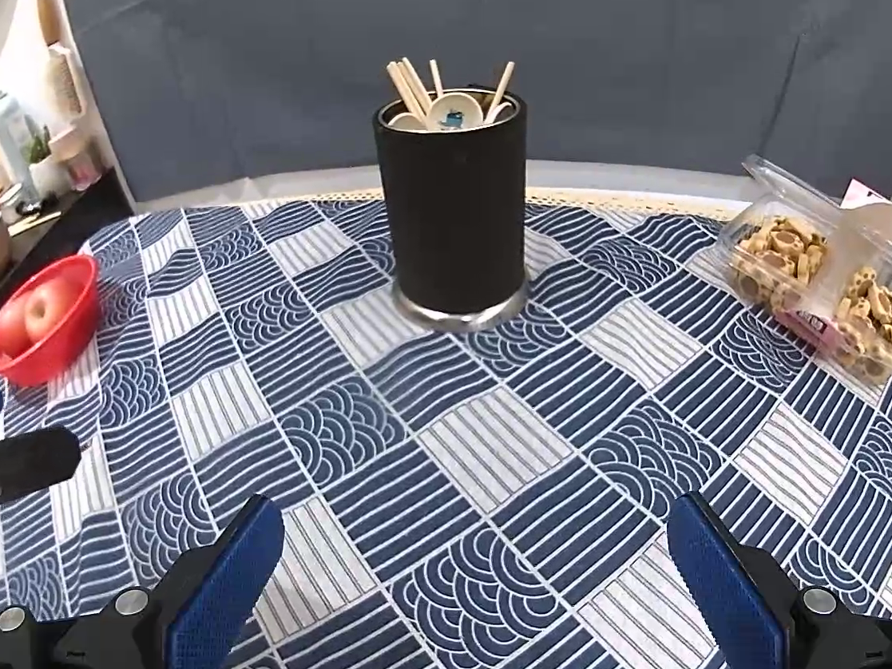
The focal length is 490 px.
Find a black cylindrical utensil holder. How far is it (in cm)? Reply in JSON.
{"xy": [454, 186], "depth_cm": 30.2}
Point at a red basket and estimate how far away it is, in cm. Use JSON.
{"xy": [60, 348], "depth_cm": 35.8}
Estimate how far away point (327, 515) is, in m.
0.285
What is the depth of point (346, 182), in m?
0.590
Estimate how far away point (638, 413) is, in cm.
32.2
